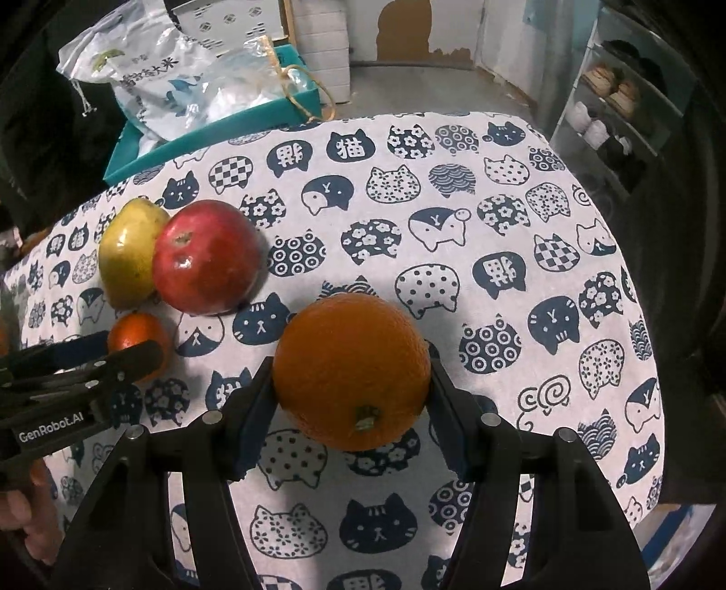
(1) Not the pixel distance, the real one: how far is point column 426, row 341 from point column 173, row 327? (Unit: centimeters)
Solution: 17.4 centimeters
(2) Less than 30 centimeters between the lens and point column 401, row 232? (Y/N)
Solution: Y
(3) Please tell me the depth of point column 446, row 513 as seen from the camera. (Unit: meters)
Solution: 0.113 meters
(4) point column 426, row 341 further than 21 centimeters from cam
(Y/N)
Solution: N
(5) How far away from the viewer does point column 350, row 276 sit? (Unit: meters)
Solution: 0.183 meters
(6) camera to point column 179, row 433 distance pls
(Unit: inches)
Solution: 2.6 inches
